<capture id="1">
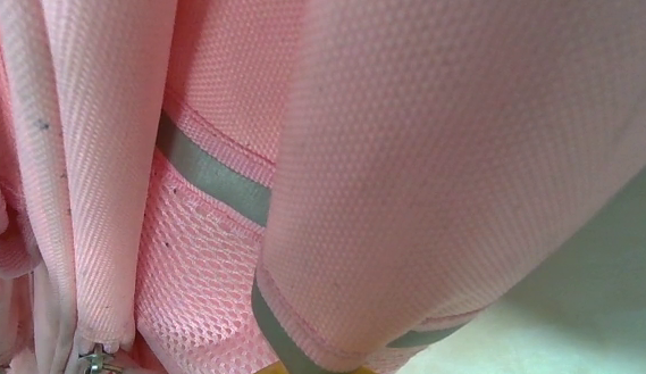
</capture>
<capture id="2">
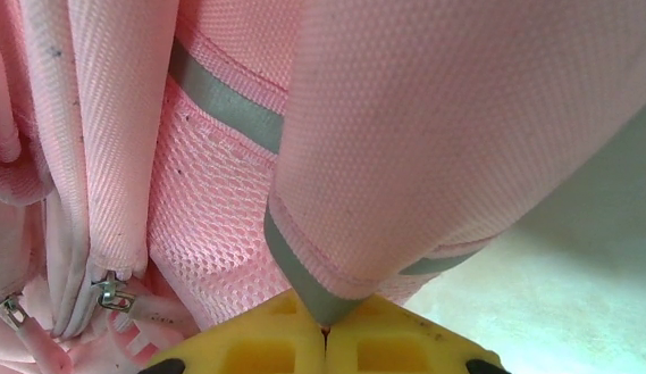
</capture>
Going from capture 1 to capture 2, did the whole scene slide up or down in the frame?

up

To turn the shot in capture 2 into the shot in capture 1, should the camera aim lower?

no

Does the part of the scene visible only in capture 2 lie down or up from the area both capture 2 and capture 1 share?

down

